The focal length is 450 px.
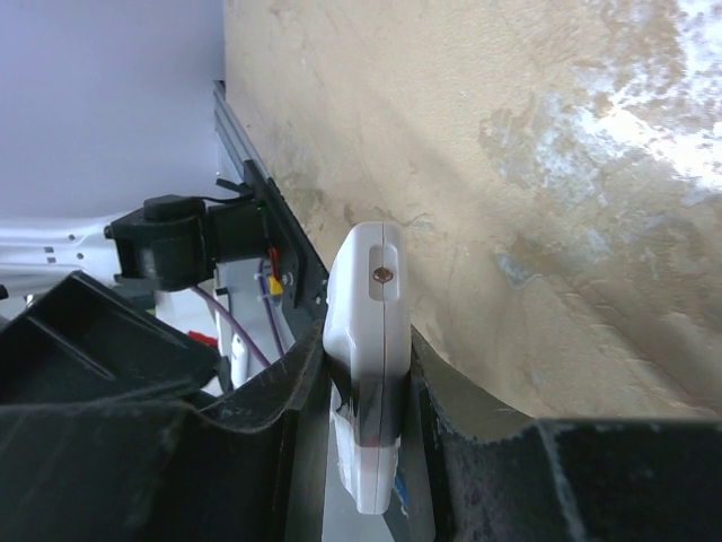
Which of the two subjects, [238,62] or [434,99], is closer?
[434,99]

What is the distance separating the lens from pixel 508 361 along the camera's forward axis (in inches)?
7.99

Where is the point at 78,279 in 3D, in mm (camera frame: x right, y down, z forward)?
(-117, 1, 176)

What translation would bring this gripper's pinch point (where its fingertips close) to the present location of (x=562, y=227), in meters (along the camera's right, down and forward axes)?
(0.073, -0.036, 0.014)

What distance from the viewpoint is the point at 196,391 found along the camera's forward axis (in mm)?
150

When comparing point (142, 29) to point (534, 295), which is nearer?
point (534, 295)

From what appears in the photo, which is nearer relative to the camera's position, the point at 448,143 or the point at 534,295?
the point at 534,295

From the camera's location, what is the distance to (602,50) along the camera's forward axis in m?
0.138

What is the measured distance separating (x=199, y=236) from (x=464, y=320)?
294 millimetres

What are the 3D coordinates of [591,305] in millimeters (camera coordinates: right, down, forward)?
(80, 10, 158)

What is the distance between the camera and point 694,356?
5.12 inches

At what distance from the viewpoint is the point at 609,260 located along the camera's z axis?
0.488ft

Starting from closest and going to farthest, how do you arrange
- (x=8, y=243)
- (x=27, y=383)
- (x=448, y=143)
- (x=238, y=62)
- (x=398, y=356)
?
(x=398, y=356) < (x=27, y=383) < (x=448, y=143) < (x=8, y=243) < (x=238, y=62)

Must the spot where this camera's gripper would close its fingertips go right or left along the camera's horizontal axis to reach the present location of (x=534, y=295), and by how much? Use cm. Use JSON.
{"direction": "right", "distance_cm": 6.9}

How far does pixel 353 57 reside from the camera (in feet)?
0.918

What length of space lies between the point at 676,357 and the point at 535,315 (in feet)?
0.181

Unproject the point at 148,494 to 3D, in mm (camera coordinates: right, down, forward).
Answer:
(-16, 16, 32)

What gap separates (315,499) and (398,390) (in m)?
0.031

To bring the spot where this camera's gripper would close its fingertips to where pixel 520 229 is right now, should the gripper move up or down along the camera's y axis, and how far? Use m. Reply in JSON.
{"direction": "up", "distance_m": 0.038}

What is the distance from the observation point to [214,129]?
0.687 meters

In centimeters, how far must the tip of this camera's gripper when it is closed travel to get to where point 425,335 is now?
12.0

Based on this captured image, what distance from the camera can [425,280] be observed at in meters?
0.252

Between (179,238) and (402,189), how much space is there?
0.247 m

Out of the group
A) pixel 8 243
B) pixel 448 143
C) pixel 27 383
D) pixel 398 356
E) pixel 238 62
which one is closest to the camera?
pixel 398 356

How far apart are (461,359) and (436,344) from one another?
23 millimetres

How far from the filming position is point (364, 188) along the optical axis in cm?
29.7

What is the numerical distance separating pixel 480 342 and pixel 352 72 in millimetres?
189
